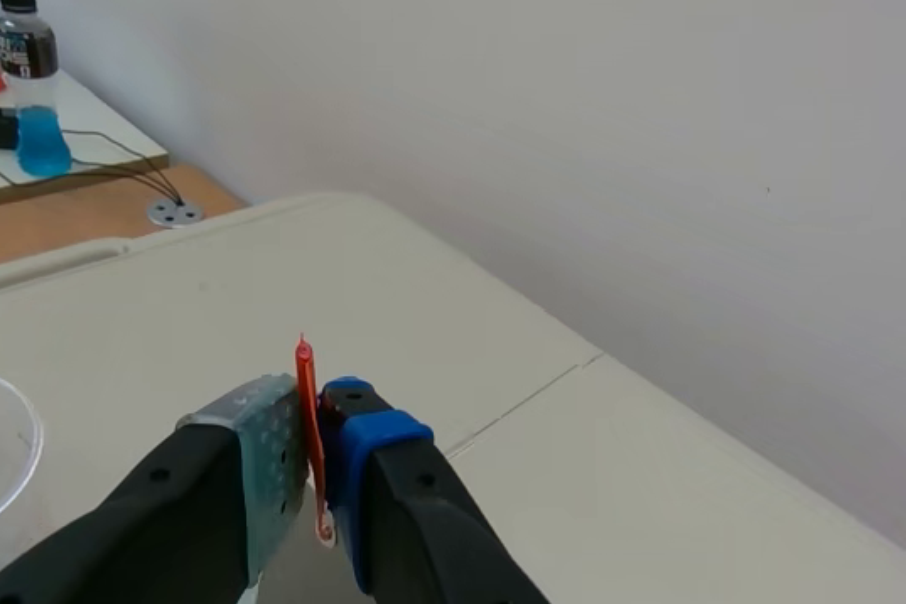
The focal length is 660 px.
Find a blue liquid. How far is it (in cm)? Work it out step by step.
Location: (41, 145)
Edge pixels: (44, 107), (44, 176)
Size in pixels = 176 − 107 = 69 px
Actual size ≈ 9.0 cm
Depth = focal length × actual size ÷ size in pixels = 660 × 9.0 ÷ 69 = 86.1 cm
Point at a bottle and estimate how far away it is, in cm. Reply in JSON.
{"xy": [26, 49], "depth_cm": 79.1}
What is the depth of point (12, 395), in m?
0.240
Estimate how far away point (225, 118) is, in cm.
90.2
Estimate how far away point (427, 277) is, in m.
0.508
